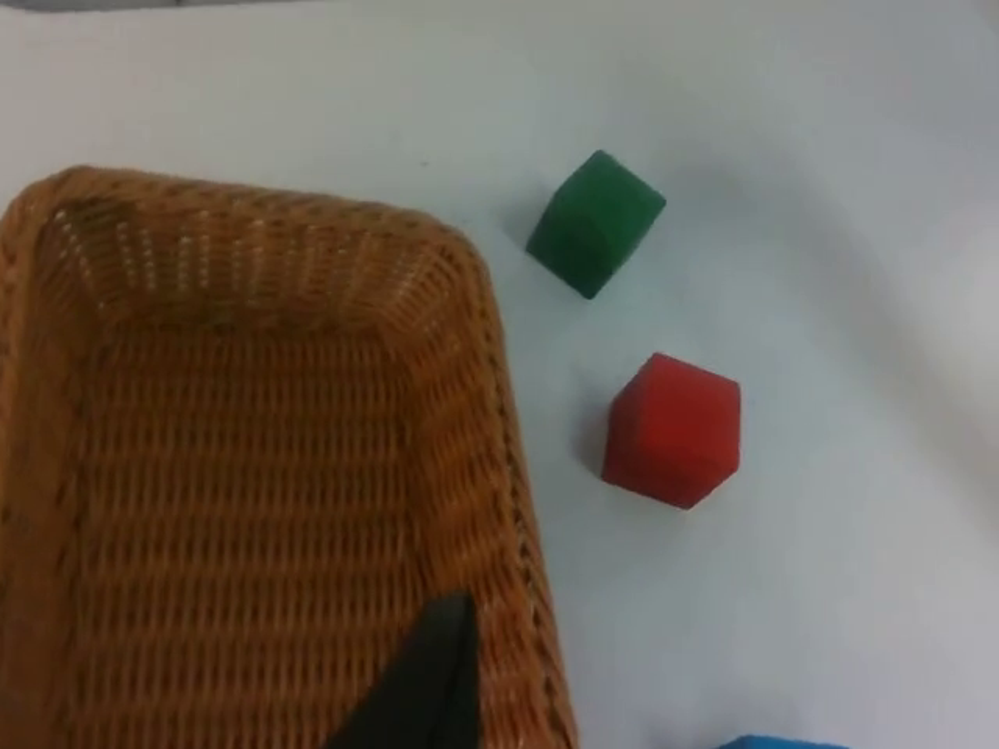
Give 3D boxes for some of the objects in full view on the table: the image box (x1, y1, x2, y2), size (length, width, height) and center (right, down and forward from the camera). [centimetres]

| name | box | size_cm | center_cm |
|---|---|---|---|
| red cube | [603, 354, 740, 509] | [5.1, 4.9, 5.1] | [8.1, 3.0, 46.6] |
| green cube | [528, 151, 667, 300] | [5.0, 4.8, 5.1] | [5.1, -7.8, 52.7] |

